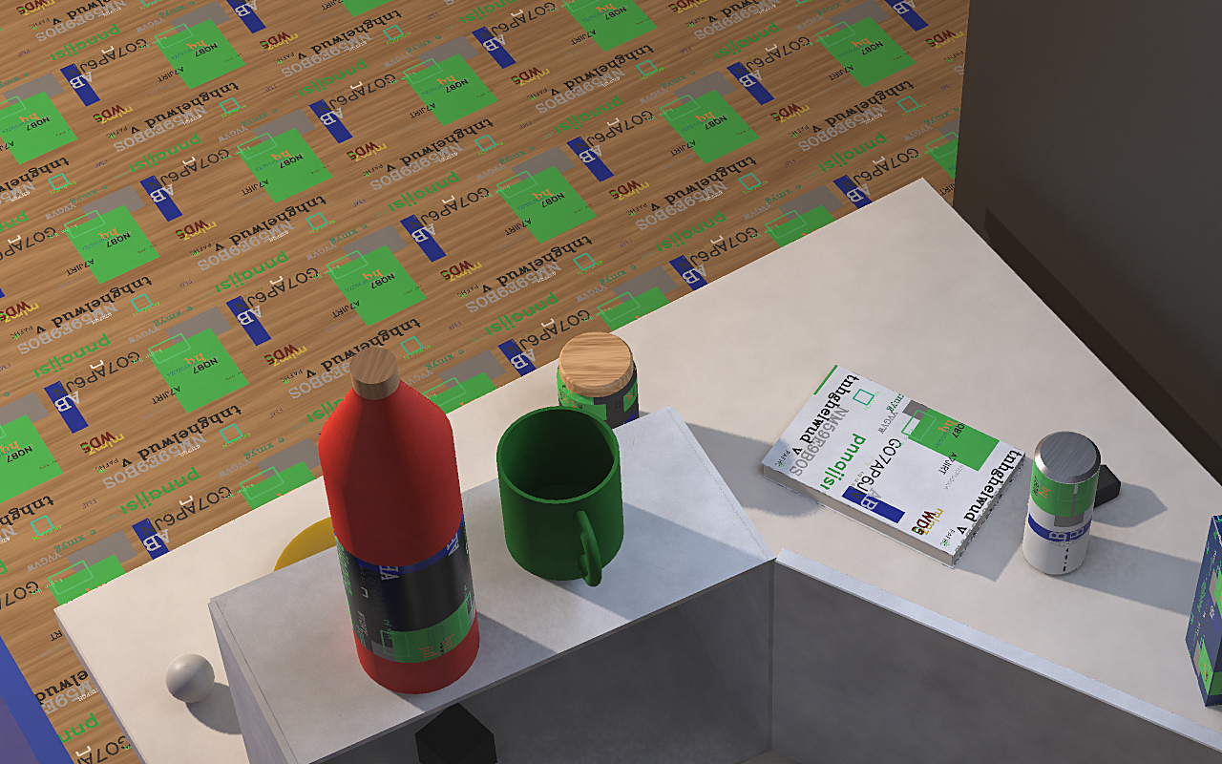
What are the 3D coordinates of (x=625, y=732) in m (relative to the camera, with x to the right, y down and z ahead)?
(0.012, 0.282, 2.244)

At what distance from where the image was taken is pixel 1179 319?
2.420 metres

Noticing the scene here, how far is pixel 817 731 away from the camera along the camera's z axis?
2.173m

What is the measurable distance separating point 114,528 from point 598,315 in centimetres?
64.5

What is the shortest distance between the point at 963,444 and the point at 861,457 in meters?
0.089

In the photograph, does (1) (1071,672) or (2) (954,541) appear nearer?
(1) (1071,672)

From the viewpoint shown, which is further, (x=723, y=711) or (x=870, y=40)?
(x=870, y=40)

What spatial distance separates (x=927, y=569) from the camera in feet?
7.677

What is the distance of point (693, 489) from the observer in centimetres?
207.3

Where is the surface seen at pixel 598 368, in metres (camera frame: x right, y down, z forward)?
(-0.011, -0.012, 2.359)

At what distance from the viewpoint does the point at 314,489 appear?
7.932 ft

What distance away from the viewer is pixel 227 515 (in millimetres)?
3279

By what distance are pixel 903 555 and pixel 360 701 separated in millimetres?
576

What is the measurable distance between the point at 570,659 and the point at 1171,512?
1.730ft

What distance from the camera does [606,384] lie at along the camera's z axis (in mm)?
2348

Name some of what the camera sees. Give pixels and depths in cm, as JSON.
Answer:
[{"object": "block", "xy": [455, 739], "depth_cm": 219.4}, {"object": "ball", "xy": [189, 677], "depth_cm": 225.6}]

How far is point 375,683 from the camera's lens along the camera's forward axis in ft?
6.482

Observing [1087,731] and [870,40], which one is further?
[870,40]
